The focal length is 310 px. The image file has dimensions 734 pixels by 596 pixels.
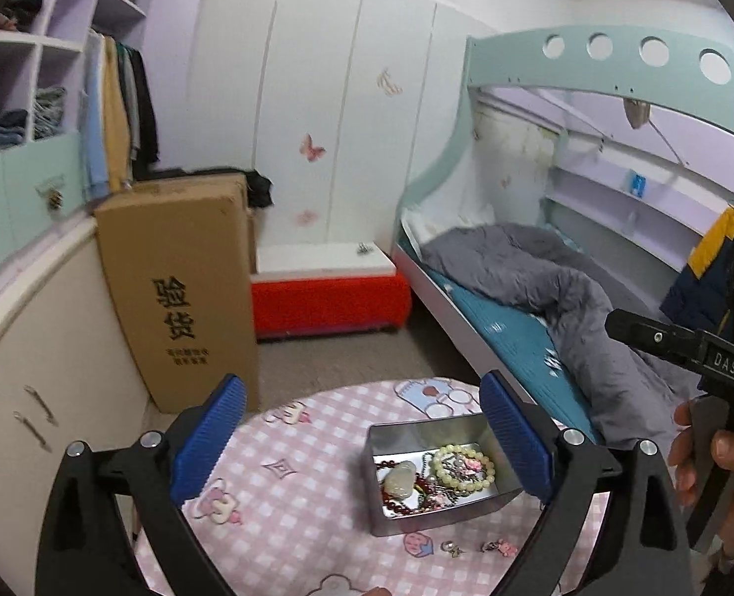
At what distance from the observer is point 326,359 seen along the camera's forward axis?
4.586 feet

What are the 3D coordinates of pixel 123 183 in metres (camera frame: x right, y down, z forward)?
(-0.808, -0.377, 0.724)

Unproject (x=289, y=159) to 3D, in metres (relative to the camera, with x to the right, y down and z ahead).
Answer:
(-0.363, -0.648, 1.298)

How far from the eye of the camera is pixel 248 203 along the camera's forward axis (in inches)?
43.30

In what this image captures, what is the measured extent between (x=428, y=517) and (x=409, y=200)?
155.0cm

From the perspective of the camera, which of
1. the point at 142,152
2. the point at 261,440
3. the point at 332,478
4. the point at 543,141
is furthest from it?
the point at 543,141

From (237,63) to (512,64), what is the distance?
47.96 inches

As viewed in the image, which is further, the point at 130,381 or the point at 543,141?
the point at 543,141

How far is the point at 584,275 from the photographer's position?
90.3 cm

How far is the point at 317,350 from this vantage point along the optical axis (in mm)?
1438

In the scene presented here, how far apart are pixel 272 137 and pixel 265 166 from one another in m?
0.139

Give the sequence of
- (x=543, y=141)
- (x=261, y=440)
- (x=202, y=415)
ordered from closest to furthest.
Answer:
(x=202, y=415) < (x=261, y=440) < (x=543, y=141)

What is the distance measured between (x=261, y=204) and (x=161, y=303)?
622mm

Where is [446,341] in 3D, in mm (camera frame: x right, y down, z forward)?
(432, 236, 1611)

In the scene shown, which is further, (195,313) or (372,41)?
(372,41)

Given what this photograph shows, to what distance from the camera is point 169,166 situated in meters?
1.041

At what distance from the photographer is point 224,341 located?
0.896 m

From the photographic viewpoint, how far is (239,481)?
0.243 m

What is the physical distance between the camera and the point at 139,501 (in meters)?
0.042

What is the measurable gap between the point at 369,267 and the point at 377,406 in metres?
1.071

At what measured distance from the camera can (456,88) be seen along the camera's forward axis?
1301 mm

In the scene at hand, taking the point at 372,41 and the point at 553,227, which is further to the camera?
the point at 553,227
